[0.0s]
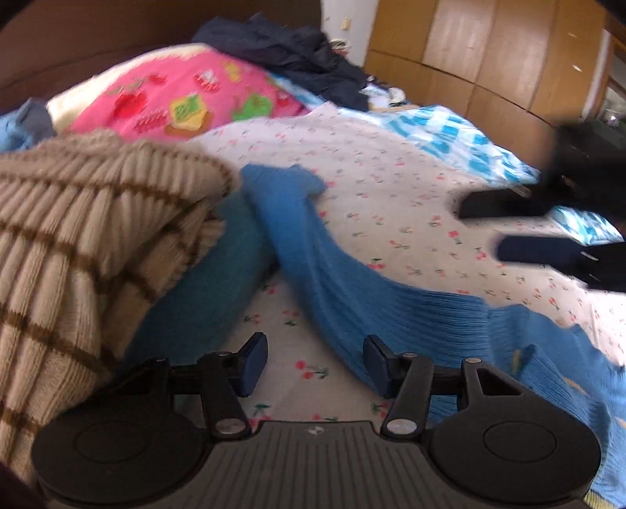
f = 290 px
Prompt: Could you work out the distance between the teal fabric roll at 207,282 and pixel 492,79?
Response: 89.3 inches

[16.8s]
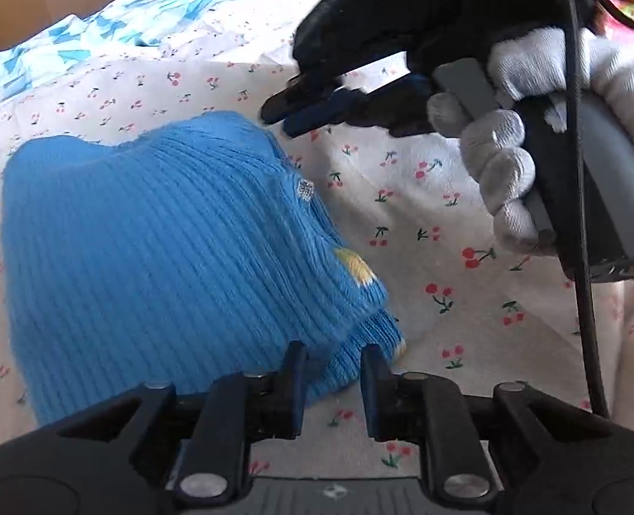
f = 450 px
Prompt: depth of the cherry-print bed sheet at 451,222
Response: 9.5 inches

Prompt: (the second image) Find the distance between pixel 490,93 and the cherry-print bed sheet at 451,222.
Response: 3.8 inches

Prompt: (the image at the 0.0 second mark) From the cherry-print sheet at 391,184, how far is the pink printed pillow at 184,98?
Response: 12.4 inches

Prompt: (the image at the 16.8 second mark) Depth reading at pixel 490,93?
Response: 6.1 inches

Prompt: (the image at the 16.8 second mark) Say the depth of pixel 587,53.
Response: 4.5 inches

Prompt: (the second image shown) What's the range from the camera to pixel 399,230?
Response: 10.0 inches

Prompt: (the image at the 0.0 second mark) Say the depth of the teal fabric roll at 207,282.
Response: 5.9 inches

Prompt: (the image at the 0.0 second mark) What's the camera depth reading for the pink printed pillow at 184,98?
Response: 13.0 inches

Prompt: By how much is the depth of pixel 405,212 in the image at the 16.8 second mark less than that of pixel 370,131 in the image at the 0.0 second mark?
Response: 9.6 inches

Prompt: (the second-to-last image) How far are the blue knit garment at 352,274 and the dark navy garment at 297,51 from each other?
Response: 21.6 inches

